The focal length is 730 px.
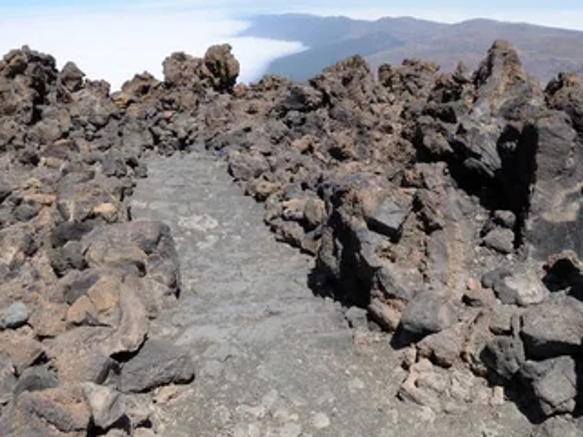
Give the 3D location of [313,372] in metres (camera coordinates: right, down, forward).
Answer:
(0.24, 1.72, 8.31)

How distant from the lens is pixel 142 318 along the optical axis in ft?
27.7

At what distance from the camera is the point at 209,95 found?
2333 centimetres

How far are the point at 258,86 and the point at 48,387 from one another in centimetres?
1876

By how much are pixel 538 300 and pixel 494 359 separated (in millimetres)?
1111

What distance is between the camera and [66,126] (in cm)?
1825

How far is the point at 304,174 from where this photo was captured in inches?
601

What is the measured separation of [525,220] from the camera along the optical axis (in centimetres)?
962

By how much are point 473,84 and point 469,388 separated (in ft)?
30.4

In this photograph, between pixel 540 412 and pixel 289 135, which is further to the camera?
pixel 289 135

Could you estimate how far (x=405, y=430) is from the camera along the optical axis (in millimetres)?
7376

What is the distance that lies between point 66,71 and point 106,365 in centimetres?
1593

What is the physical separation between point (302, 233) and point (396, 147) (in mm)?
3886

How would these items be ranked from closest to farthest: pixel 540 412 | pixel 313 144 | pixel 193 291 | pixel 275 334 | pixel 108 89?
pixel 540 412 → pixel 275 334 → pixel 193 291 → pixel 313 144 → pixel 108 89

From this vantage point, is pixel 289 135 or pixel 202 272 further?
pixel 289 135

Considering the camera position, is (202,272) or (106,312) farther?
(202,272)

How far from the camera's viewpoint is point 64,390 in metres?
6.49

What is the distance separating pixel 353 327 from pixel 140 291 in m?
2.79

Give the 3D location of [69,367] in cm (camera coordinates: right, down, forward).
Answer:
(-228, 153, 757)

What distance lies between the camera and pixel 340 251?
10.3 m

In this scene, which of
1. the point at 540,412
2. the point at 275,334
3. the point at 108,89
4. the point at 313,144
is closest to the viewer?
the point at 540,412

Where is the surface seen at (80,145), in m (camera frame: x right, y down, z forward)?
(-4.92, -1.70, 16.95)

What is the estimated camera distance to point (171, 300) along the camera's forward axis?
33.4 ft
